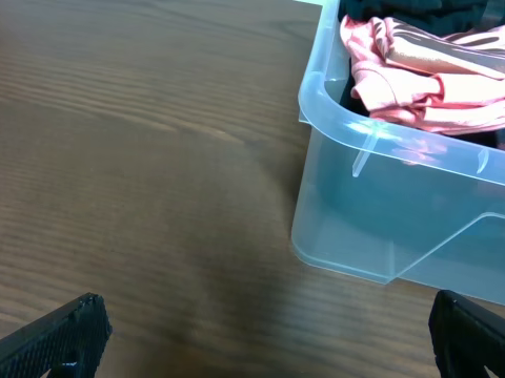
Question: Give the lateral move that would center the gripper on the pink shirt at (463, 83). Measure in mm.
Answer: Around 94 millimetres right.

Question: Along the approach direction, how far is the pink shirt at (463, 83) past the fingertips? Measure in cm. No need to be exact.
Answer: Roughly 9 centimetres.

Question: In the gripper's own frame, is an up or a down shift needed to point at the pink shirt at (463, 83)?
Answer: Go up.

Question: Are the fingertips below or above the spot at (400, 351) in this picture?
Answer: In the picture, the fingertips are above the spot at (400, 351).

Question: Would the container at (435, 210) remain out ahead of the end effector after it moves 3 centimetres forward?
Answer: Yes.

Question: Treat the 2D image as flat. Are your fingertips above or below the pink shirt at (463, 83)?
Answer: In the 2D image, the fingertips are below the pink shirt at (463, 83).

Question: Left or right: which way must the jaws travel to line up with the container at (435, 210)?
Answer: From what I can see, right.

